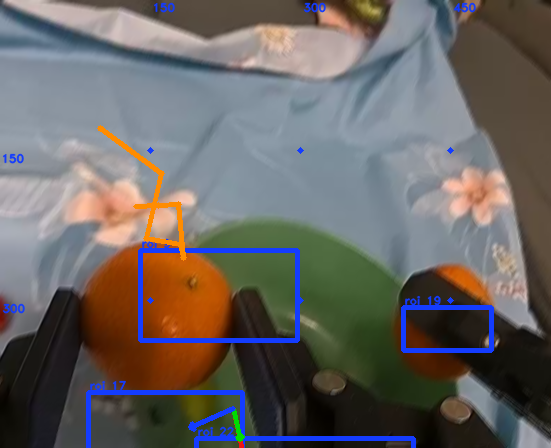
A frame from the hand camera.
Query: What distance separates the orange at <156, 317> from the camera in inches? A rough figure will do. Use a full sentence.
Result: The camera is separated from the orange at <156, 317> by 4 inches.
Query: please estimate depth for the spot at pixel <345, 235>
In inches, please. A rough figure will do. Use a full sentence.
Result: Along the camera's viewing axis, the spot at pixel <345, 235> is 19 inches out.
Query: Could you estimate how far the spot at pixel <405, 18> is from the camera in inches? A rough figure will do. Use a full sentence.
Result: The distance from the camera to the spot at pixel <405, 18> is 25 inches.
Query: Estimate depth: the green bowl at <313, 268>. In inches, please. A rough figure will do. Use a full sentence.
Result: The green bowl at <313, 268> lies at roughly 13 inches from the camera.
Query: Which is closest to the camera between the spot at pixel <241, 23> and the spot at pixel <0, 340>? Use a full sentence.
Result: Measured from the camera, the closer of the spot at pixel <241, 23> and the spot at pixel <0, 340> is the spot at pixel <0, 340>.
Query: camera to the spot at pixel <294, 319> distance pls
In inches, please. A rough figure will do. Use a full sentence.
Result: The estimated depth of the spot at pixel <294, 319> from the camera is 13 inches.
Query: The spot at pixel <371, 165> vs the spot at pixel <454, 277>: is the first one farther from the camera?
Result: yep
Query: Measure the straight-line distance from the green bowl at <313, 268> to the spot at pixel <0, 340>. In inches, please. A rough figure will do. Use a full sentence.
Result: The green bowl at <313, 268> and the spot at pixel <0, 340> sit about 9 inches from each other.
